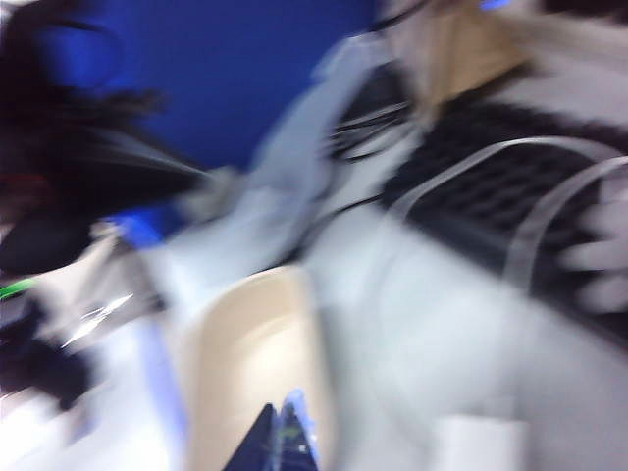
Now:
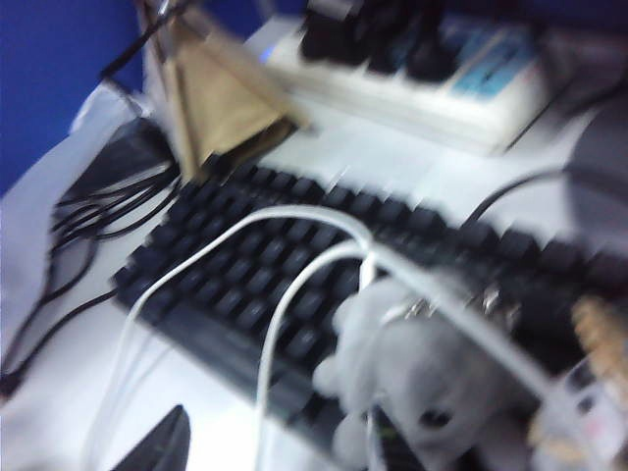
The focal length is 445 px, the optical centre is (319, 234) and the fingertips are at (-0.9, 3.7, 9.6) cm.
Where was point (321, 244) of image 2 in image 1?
[574, 165]
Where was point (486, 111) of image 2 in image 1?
out of view
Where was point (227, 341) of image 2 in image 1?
[478, 236]
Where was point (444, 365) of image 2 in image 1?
out of view
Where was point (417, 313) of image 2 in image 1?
out of view
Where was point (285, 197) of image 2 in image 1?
[532, 128]
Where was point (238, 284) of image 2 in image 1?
[489, 194]
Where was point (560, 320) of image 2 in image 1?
out of view
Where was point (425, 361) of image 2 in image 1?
out of view
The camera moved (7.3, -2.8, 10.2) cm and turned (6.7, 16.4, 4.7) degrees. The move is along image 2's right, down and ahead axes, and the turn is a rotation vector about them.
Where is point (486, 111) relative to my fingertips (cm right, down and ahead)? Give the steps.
Same point in image 1: out of view, so can't triangulate
Depth by eye: about 29.3 cm
Right of the camera = (x - centre x) * depth / focal length = (486 - 319) * 29.3 / 445 = 11.0 cm
Down from the camera = (y - centre y) * depth / focal length = (111 - 234) * 29.3 / 445 = -8.1 cm
From the fingertips = (right, down, depth) - fingertips = (11.0, -8.1, 29.3) - (-0.9, 3.7, 9.6) = (11.9, -11.8, 19.7) cm
Between the fingers? no
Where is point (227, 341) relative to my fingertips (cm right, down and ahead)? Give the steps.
Same point in image 1: (478, 236)
Lens distortion: small
With the camera's turn undone = (478, 236) rotated by (-6.7, -16.4, -4.7) degrees = (347, 280)
Shift in x = 347 - 227 = 120 px
Pixels from centre = 347 - 319 = 28 px
Depth = (focal length * move right - pixels from centre * move ahead) / shift = (445 * 7.3 - 28 * 10.2) / 120 = (3248.5 - 285.6) / 120 = 2962.9 / 120 = 24.7 cm
Right of the camera = (x - centre x) * depth / focal length = (227 - 319) * 24.7 / 445 = -5.1 cm
Down from the camera = (y - centre y) * depth / focal length = (341 - 234) * 24.7 / 445 = 5.9 cm
From the fingertips = (right, down, depth) - fingertips = (-5.1, 5.9, 24.7) - (-0.9, 3.7, 9.6) = (-4.2, 2.2, 15.1) cm
Between the fingers? no
